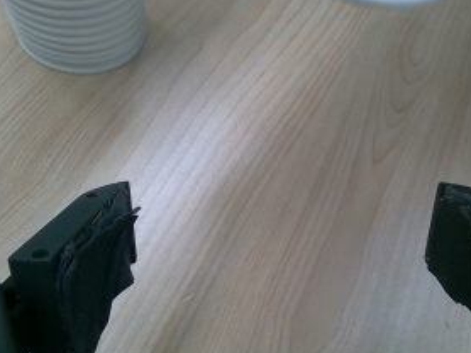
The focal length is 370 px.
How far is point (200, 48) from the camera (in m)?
0.229
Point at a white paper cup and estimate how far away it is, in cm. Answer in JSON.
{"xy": [80, 31], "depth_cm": 18.2}
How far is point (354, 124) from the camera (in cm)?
22.8
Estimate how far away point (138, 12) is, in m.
0.201
